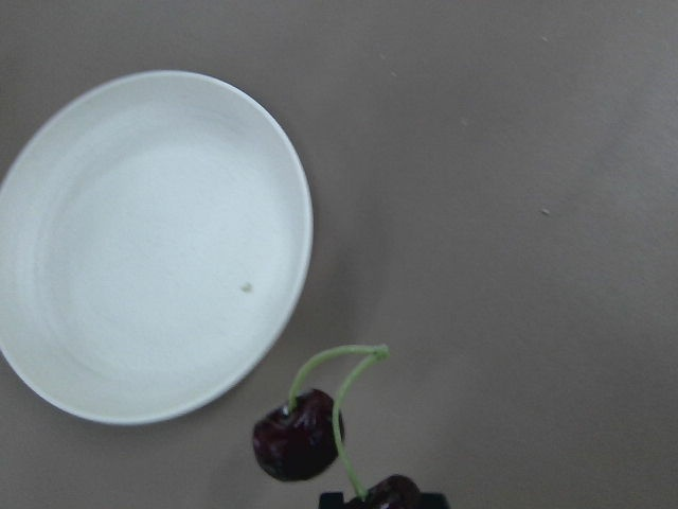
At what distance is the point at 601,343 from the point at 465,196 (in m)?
0.10

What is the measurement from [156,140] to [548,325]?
0.25 meters

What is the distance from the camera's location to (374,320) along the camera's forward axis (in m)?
0.27

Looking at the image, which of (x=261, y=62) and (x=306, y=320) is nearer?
(x=306, y=320)

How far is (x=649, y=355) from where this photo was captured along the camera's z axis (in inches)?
9.35

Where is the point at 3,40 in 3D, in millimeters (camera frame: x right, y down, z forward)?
(-252, -159, 365)

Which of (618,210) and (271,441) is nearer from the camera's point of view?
(271,441)

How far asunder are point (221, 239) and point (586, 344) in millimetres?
205

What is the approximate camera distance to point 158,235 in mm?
297

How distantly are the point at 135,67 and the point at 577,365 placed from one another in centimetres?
33.0

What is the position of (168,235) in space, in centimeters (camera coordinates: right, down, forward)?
(-10.3, -1.0, 29.6)

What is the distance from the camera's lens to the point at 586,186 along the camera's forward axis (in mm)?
262

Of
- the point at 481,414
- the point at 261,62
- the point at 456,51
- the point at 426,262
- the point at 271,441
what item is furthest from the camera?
the point at 261,62

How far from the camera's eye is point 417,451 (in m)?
0.25

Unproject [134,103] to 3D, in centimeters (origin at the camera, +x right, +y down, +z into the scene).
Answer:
(-12.6, -9.1, 29.8)

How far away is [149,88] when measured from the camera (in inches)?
11.57

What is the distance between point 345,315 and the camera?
268mm

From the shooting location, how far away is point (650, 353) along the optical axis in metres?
0.24

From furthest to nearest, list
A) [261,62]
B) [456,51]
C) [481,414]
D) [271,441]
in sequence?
[261,62] > [456,51] > [481,414] > [271,441]

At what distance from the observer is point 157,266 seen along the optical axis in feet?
0.96

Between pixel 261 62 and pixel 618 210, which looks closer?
pixel 618 210

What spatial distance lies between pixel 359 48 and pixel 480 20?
0.245 ft

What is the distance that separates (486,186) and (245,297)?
0.489ft
